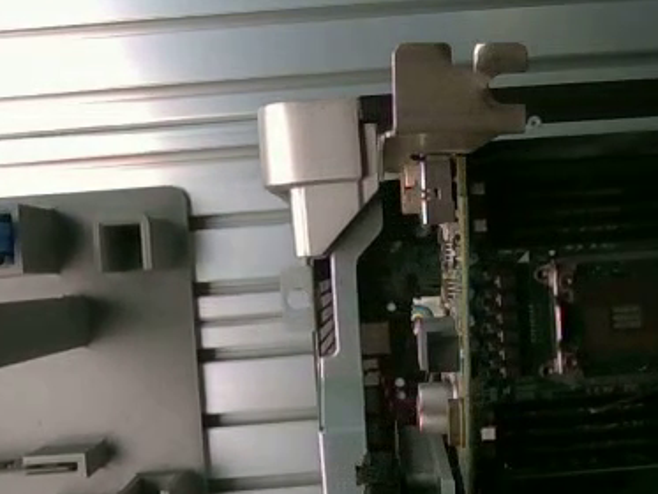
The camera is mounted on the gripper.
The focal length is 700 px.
The range from the camera to the spot at column 41, row 224 is 41.0 cm.
The spot at column 119, row 131 lies at roughly 42.9 cm from the camera.
The direct distance between the spot at column 641, row 182 and the spot at column 651, row 175 works out to 0.7 cm.
The spot at column 641, row 182 is at a depth of 38.3 cm.
Along the camera's viewing axis, the spot at column 126, row 427 is 42.1 cm out.
